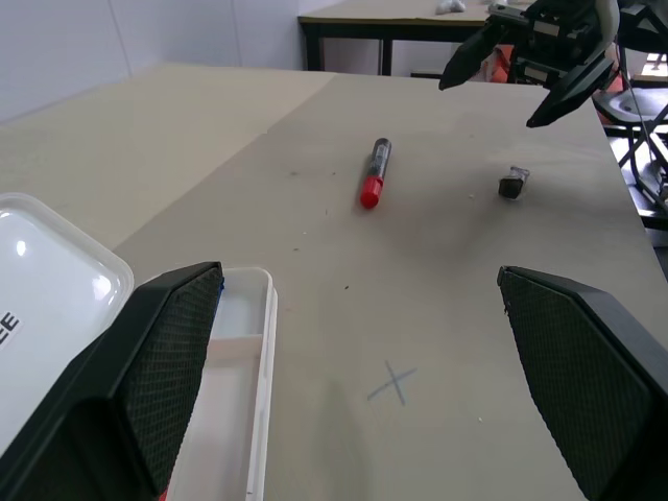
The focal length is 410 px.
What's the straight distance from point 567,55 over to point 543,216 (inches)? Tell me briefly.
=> As the crow flies, point 567,55 to point 543,216 is 4.8 in.
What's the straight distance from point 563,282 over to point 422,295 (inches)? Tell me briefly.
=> As the crow flies, point 563,282 to point 422,295 is 7.3 in.
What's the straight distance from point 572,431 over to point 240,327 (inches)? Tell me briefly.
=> As the crow flies, point 572,431 to point 240,327 is 7.8 in.
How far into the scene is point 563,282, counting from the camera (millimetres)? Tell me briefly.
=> From the lens, point 563,282 is about 82 mm away.
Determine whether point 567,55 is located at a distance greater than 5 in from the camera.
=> Yes
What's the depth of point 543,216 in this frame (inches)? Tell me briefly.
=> The estimated depth of point 543,216 from the camera is 13.3 in.
